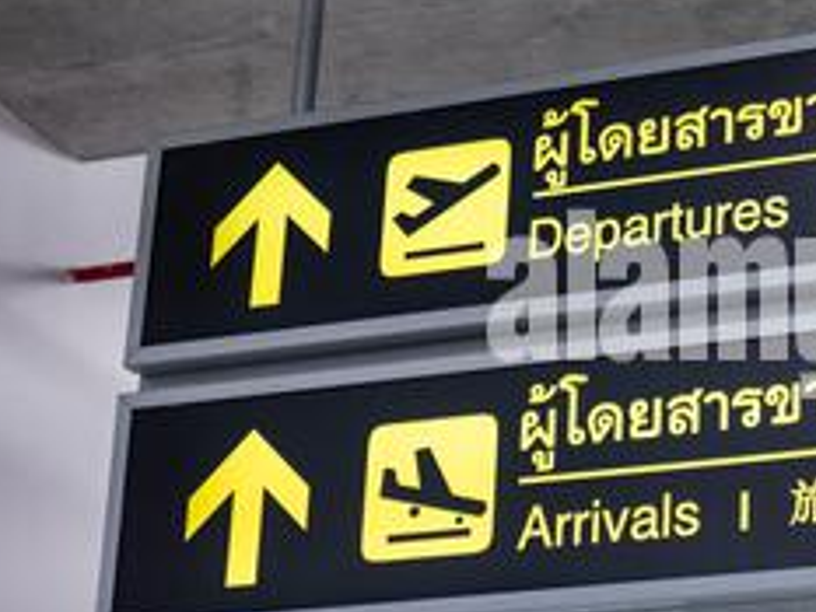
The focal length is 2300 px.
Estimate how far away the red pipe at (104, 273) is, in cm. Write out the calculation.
Edges: (64, 276), (135, 267)
True size ≈ 17.9 cm
Size in pixels = sqrt((135 - 64)^2 + (276 - 267)^2) = 72 px
Distance from the camera = focal length * true size / size in pixels = 2300 * 17.9 / 72 = 571.8 cm
